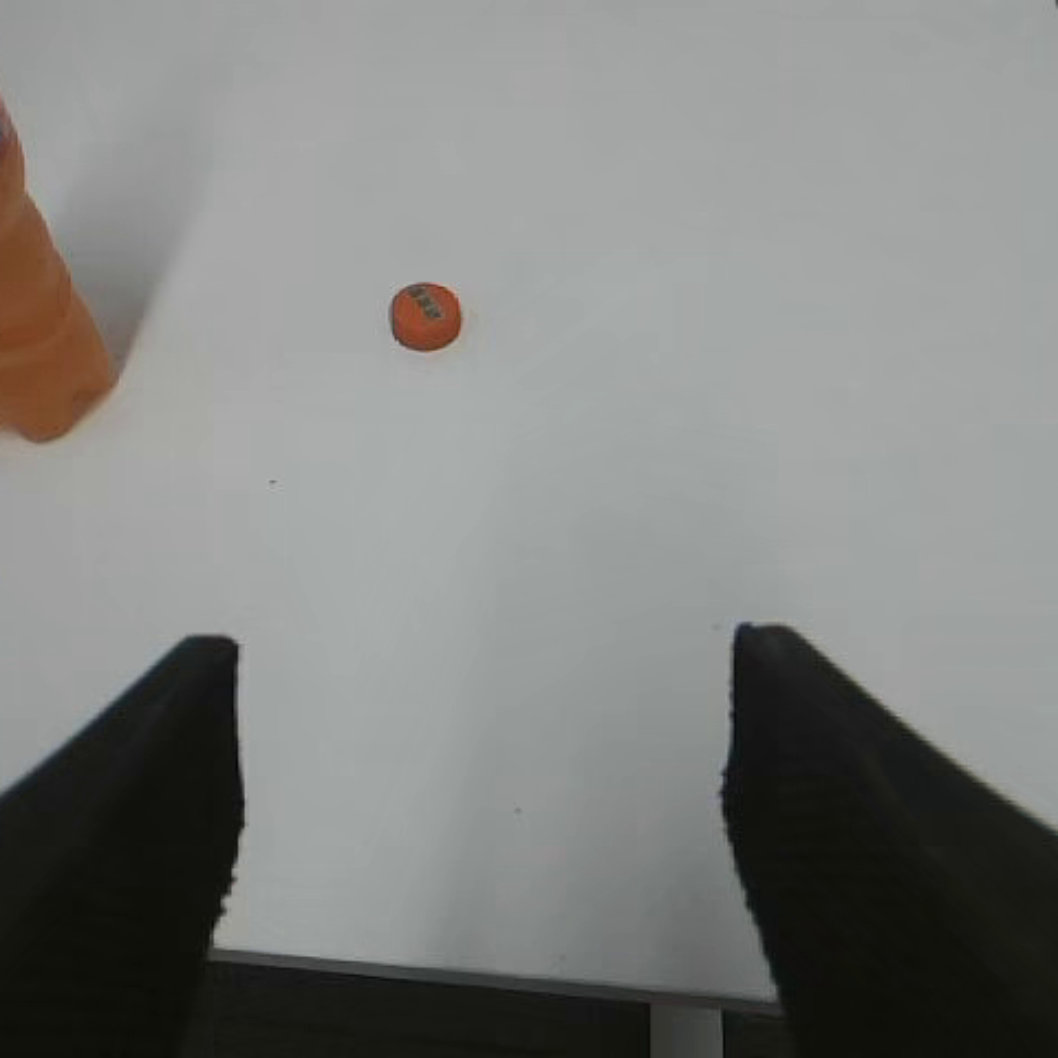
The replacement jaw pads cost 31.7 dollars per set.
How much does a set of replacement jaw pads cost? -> 31.7 dollars
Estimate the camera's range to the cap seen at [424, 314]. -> ~44 centimeters
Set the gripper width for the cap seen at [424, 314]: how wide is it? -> ~3 centimeters
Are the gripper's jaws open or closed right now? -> The gripper is open.
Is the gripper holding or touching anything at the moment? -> No, nothing
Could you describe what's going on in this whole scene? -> A gripper with two dark jaws reaches over a plain white tabletop. A small round orange cap with some dark printing on it sits on the table, and part of a larger orange object, which looks like a bottle, shows at the left edge. The front edge of the table and a dark area beyond it are visible at the bottom.
